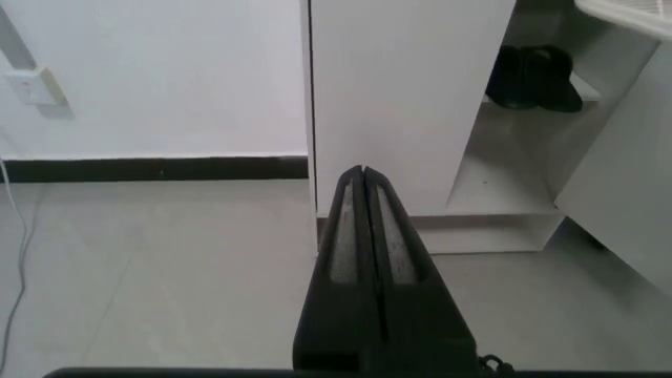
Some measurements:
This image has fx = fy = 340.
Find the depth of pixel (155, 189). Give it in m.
Close to 0.855 m.
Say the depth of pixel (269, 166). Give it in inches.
Depth: 33.7 in.
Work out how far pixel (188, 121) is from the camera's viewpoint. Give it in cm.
The depth is 76.7 cm.
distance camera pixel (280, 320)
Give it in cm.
About 62.9 cm from the camera.
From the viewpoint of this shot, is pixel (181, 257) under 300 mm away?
no
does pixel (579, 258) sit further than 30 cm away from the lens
yes
